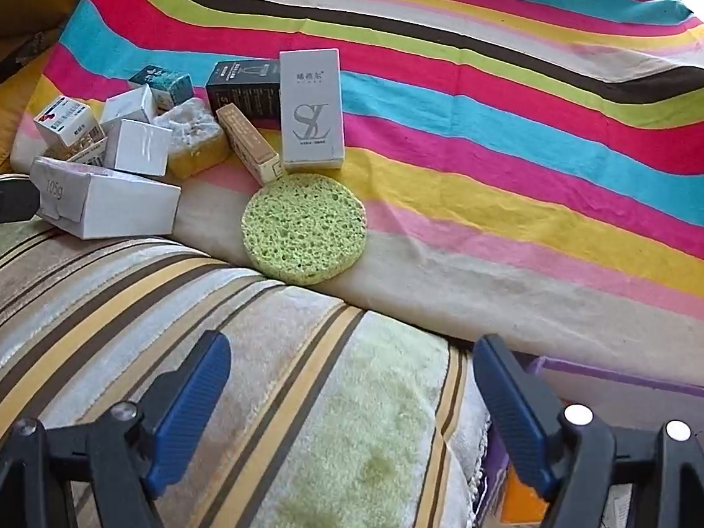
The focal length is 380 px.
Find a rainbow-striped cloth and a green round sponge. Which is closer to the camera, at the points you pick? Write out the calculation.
Rainbow-striped cloth: at (558, 164), depth ~ 29.9 cm
Green round sponge: at (303, 225), depth ~ 23.5 cm
Compare the depths: 23.5 < 29.9
Closer to the camera: green round sponge
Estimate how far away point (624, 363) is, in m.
0.20
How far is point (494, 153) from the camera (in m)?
0.30
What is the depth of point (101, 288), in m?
0.14
